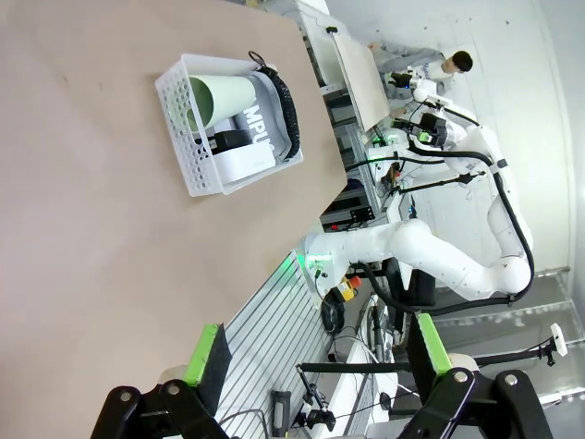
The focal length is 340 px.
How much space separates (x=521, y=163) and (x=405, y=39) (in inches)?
63.89

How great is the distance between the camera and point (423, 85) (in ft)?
6.056

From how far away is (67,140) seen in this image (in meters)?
0.327

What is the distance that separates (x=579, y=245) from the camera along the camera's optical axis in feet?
8.218

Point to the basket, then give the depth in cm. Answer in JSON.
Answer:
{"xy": [186, 146], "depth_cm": 47.2}

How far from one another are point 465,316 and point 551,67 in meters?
2.539

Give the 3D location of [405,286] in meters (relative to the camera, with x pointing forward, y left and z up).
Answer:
(2.195, -0.777, -0.463)

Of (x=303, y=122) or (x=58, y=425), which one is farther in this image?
(x=303, y=122)

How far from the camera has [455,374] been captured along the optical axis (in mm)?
87

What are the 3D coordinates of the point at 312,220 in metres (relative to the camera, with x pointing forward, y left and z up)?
(0.864, -0.052, -0.002)

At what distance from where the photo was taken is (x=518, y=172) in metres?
2.714

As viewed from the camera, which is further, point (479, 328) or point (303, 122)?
point (479, 328)

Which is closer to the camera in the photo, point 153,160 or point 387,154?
point 153,160

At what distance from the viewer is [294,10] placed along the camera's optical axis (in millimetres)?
1562

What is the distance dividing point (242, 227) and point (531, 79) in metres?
3.157

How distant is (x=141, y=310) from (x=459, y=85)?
3.191m

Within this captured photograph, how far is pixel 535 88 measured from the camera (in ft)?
7.721

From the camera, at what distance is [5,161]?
256 mm
